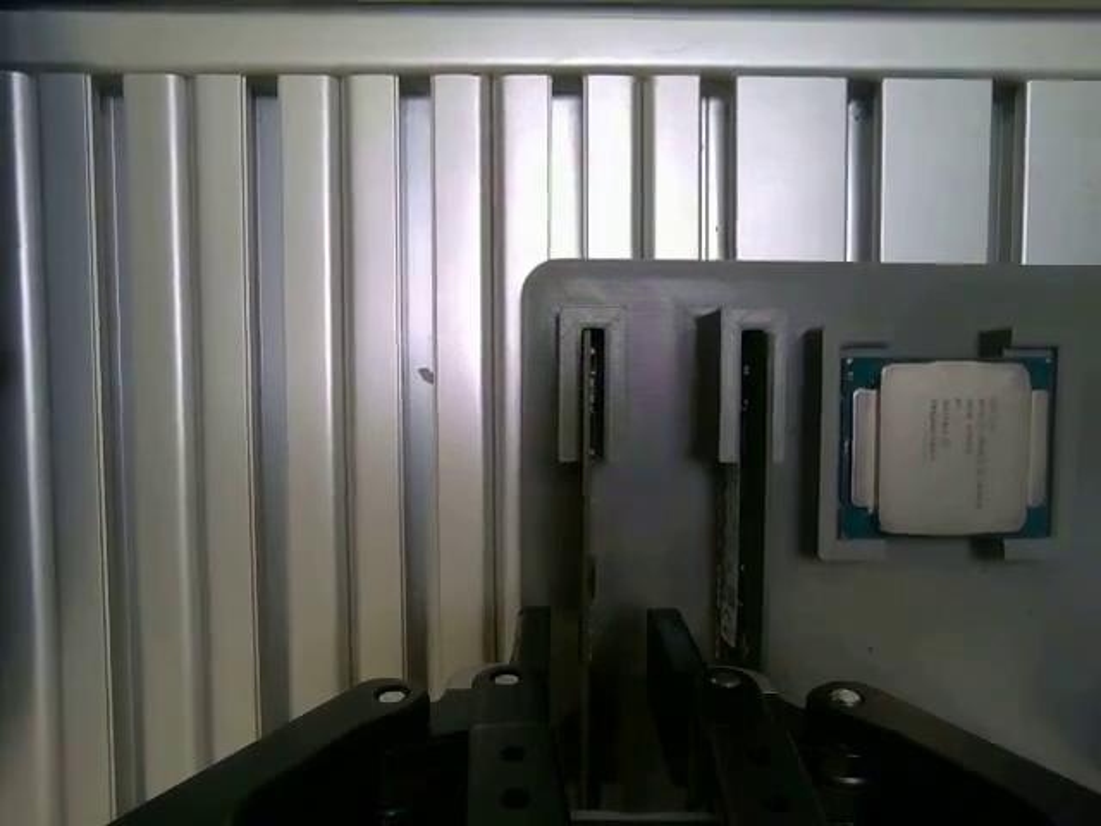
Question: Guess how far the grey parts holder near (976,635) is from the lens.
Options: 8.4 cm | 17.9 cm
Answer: 17.9 cm

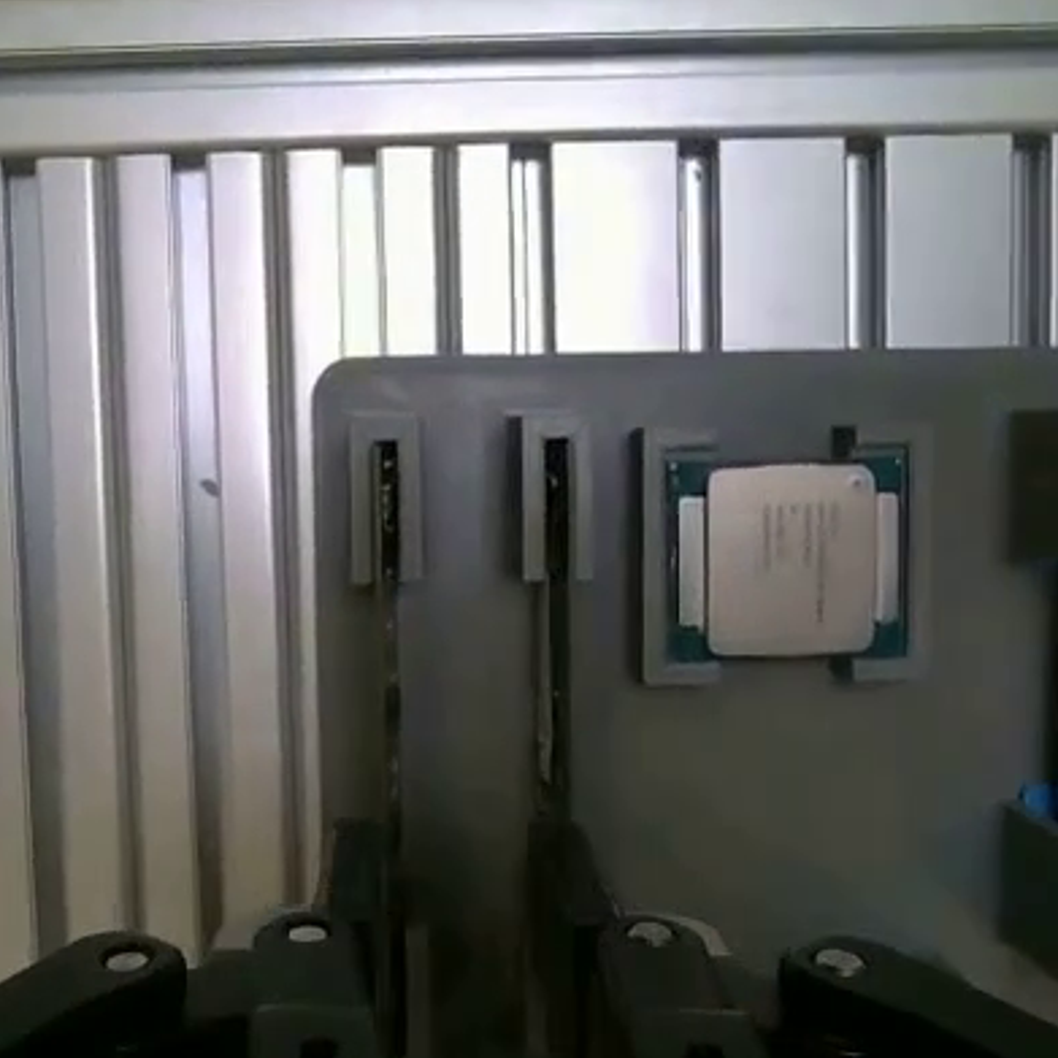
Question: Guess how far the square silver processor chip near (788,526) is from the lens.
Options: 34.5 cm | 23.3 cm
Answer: 23.3 cm

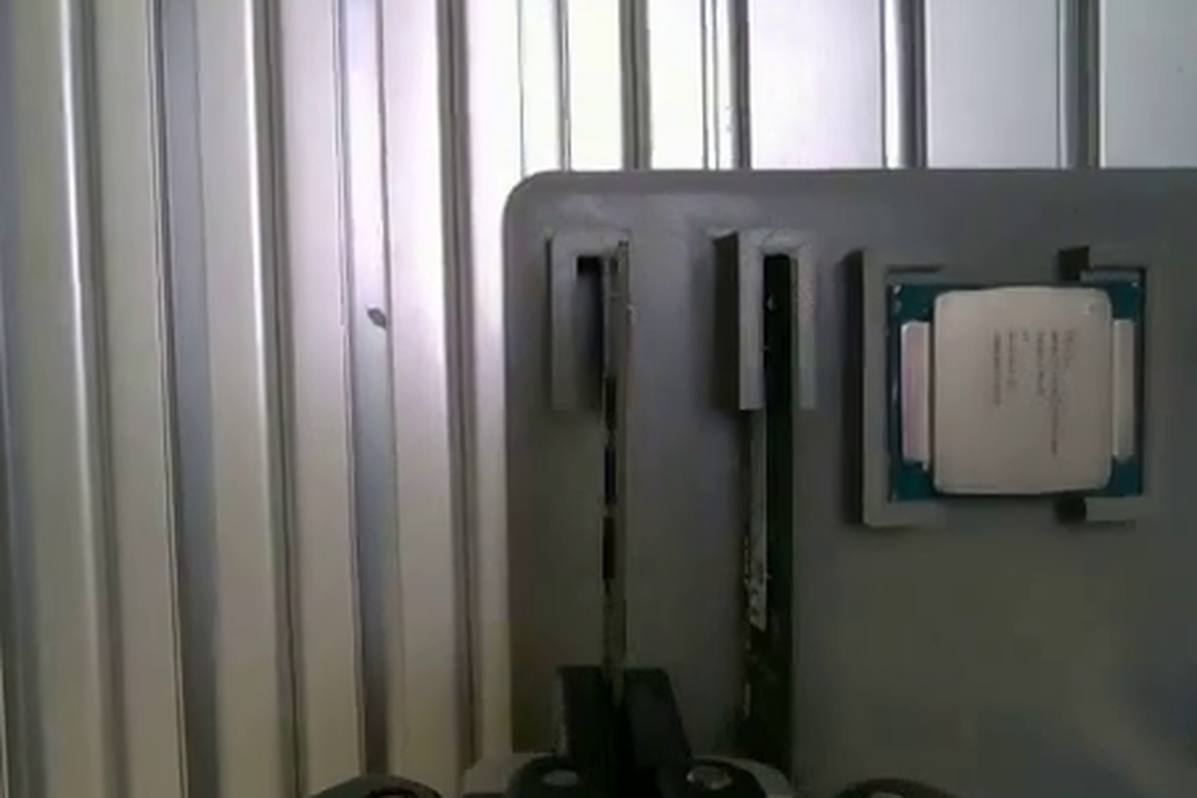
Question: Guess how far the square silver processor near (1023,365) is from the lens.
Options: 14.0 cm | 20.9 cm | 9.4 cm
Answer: 20.9 cm

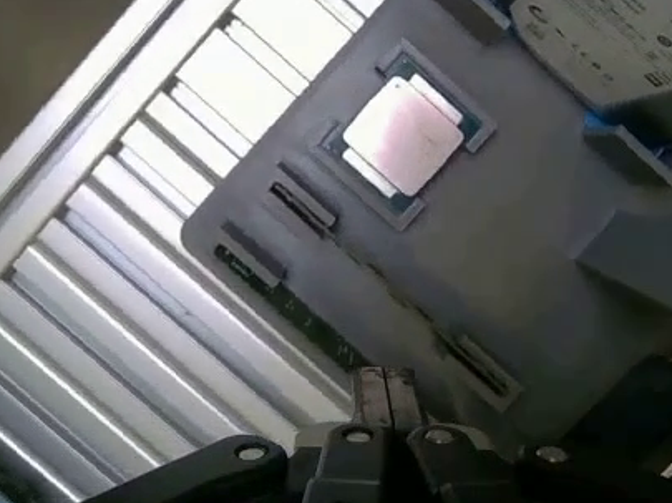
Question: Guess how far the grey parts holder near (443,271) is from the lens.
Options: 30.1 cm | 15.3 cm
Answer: 30.1 cm

